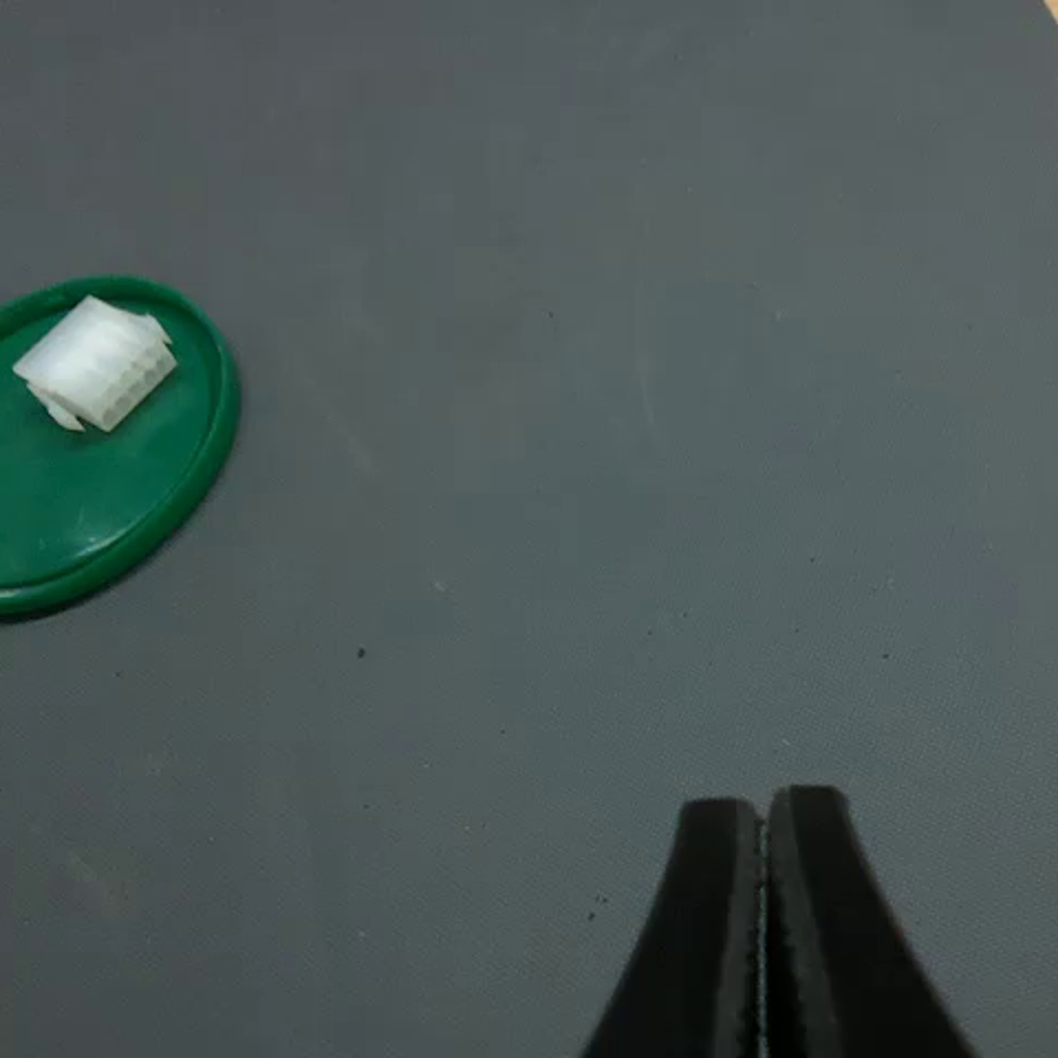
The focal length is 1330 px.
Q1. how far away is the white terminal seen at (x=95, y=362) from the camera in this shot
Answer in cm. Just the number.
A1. 30.1

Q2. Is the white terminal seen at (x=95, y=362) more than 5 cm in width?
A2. No.

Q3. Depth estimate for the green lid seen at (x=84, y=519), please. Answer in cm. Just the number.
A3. 29.4

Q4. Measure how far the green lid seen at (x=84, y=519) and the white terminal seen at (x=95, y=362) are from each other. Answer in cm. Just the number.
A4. 3.6

